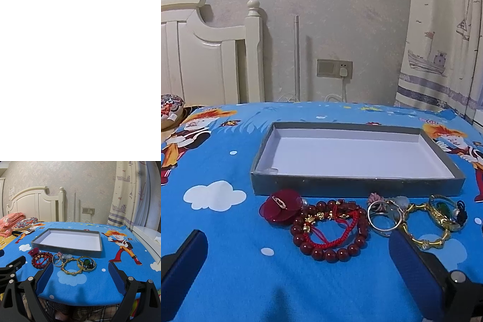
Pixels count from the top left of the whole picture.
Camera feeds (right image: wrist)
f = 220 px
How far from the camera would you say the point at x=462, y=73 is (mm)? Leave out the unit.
592

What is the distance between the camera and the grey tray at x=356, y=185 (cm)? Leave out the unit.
25.7

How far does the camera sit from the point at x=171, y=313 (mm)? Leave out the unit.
54

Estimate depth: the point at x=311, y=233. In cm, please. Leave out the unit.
21.8

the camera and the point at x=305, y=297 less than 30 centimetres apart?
yes

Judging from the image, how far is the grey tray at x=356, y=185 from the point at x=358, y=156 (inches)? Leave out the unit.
4.2

